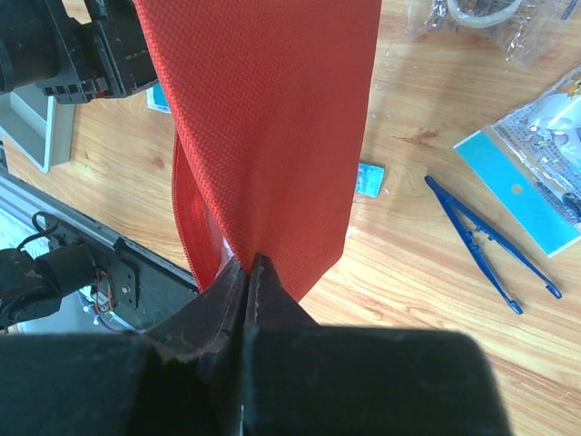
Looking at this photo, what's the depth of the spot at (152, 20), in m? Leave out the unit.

0.083

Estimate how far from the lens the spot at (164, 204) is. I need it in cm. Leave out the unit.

41.7

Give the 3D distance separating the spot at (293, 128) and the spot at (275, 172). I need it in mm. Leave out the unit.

17

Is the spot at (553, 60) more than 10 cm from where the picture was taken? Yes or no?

yes

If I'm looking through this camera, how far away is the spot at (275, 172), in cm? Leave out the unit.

13.1

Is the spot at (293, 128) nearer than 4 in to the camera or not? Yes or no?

no

